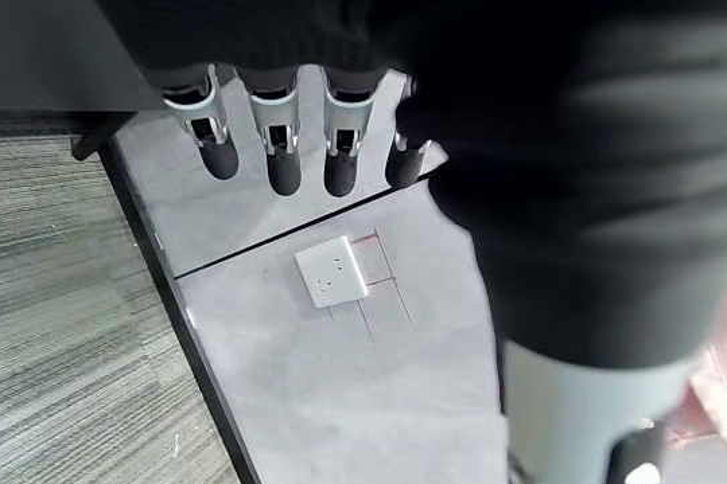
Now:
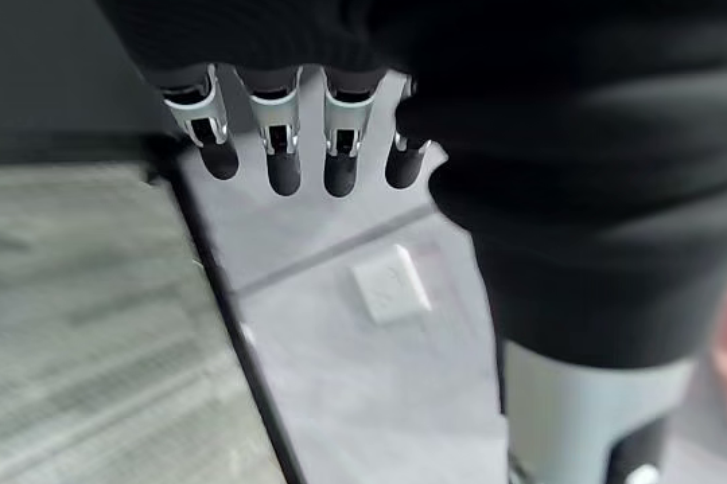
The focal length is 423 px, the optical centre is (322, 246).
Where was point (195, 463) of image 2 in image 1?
[135, 449]
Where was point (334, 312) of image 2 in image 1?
[276, 297]
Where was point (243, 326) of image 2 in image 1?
[184, 309]
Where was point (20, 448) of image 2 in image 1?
out of view
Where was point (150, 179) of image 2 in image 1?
[76, 152]
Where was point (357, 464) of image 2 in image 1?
[299, 442]
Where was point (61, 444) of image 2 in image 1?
out of view
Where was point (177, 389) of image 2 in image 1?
[113, 376]
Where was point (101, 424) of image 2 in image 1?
[29, 417]
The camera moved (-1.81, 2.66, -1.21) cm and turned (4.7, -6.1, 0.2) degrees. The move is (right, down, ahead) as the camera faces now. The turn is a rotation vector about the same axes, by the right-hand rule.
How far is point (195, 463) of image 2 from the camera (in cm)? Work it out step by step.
Match in image 1: (135, 449)
Lens distortion: small
With the camera's turn undone = (135, 449) rotated by (-4.7, 6.1, -0.2) degrees = (181, 485)
Parallax in y = 485 - 463 = 22 px
Pixels from centre = 485 - 246 = 239 px
Depth = (focal length · move down - pixels from centre · move ahead) / parallax = (423 · 2.66 - 239 · (-1.21)) / 22 = (1125.18 - (-289.19)) / 22 = 1414.37 / 22 = 64.3 cm
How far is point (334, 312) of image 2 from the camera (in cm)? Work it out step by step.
Match in image 1: (276, 297)
Lens distortion: small
With the camera's turn undone = (276, 297) rotated by (-4.7, 6.1, -0.2) degrees = (321, 332)
Parallax in y = 332 - 312 = 20 px
Pixels from centre = 332 - 246 = 86 px
Depth = (focal length · move down - pixels from centre · move ahead) / parallax = (423 · 2.66 - 86 · (-1.21)) / 20 = (1125.18 - (-104.06)) / 20 = 1229.24 / 20 = 61.5 cm
